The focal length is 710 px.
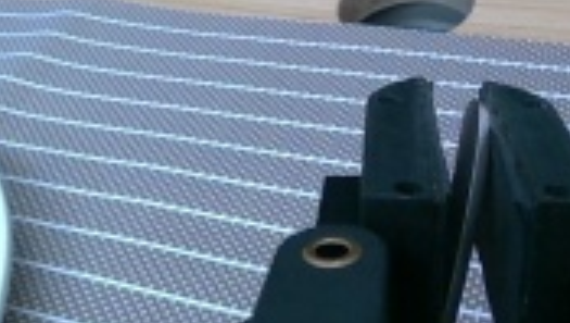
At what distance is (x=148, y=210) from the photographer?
0.208 meters

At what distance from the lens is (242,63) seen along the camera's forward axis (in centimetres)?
24.7

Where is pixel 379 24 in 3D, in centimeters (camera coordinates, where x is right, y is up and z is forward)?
(3.4, 4.9, 24.8)

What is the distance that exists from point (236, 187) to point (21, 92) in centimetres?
10.1

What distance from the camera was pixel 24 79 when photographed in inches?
10.51

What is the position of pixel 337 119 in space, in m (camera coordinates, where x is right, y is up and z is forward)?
(0.016, 0.013, 0.216)

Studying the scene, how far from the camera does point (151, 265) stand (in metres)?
0.193

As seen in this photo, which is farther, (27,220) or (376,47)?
(376,47)

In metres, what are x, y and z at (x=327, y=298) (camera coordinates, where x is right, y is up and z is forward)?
(0.004, -0.012, 0.064)

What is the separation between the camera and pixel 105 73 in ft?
0.852

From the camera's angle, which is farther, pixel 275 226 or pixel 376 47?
pixel 376 47

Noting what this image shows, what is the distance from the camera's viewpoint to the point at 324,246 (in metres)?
0.071

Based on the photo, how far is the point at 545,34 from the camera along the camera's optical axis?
223 mm

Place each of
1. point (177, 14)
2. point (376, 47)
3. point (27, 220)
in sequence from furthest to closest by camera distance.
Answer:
point (177, 14) → point (376, 47) → point (27, 220)

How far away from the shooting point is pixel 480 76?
21.5 centimetres

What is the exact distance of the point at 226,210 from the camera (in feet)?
0.660

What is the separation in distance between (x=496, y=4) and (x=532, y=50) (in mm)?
29

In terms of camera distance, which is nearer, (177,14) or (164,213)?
(164,213)

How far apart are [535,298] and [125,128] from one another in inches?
7.07

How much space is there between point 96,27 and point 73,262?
0.375 ft

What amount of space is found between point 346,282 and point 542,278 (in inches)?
0.91

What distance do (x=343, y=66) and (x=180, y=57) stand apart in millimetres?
61

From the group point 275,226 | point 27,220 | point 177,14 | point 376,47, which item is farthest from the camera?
point 177,14
